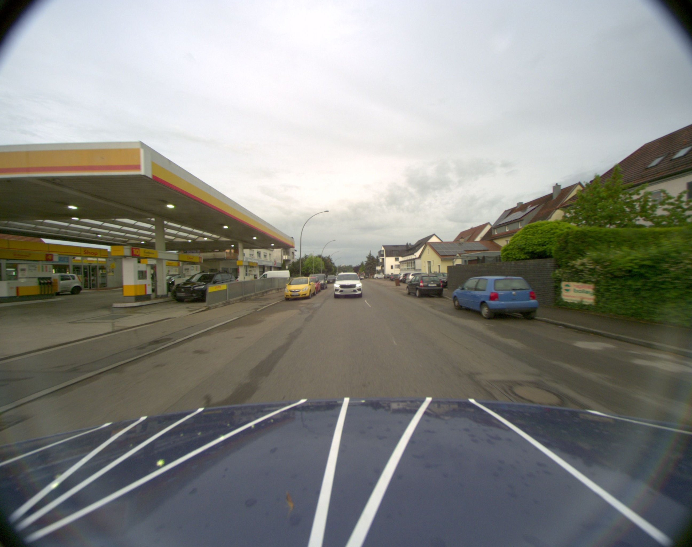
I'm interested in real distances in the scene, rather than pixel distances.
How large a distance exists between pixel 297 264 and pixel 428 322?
187 feet

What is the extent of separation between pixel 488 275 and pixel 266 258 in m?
42.0

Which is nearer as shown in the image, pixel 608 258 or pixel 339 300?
pixel 608 258

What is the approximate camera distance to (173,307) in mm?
12557

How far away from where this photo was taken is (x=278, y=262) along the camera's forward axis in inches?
2100

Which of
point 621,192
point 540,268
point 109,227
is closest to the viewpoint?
point 540,268

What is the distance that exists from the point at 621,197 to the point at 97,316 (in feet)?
94.7

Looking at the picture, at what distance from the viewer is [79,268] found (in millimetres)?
24917

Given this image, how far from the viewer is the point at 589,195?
15.5 meters

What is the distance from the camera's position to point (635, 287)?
674 cm

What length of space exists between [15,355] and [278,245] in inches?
963

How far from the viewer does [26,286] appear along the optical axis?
13090 millimetres

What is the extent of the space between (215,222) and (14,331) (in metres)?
9.52

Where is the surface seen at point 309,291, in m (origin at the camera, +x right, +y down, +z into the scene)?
(-2.50, 0.99, 16.00)

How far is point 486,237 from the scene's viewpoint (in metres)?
42.8

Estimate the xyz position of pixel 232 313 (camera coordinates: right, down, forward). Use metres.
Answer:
(-5.37, 1.74, 11.37)

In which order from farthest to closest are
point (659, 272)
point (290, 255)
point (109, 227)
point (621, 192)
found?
point (290, 255)
point (109, 227)
point (621, 192)
point (659, 272)

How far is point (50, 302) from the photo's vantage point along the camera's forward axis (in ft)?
45.3

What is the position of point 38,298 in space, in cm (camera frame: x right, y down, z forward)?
(-1727, 123, 1360)

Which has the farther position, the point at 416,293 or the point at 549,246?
the point at 416,293

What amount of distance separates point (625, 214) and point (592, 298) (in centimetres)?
1246

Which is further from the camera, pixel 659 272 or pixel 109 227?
pixel 109 227

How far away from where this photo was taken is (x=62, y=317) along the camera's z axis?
9786mm
